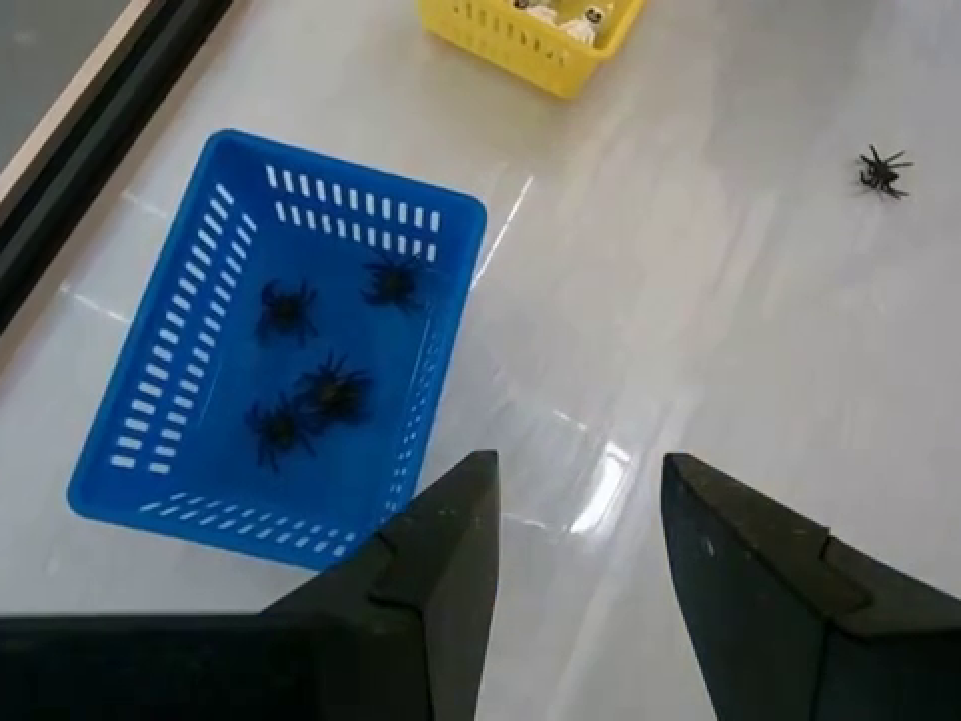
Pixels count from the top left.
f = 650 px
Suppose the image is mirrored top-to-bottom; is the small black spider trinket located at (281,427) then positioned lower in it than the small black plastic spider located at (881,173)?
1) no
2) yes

1) no

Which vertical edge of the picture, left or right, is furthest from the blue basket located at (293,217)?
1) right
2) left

1) right

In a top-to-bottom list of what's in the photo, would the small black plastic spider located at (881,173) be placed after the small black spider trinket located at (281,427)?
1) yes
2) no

2) no

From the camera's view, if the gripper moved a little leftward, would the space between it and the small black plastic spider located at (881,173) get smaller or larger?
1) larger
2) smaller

1) larger

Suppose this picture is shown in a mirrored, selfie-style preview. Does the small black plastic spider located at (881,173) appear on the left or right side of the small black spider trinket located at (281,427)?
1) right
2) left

2) left

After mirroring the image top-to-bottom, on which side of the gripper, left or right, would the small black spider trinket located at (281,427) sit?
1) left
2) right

1) left

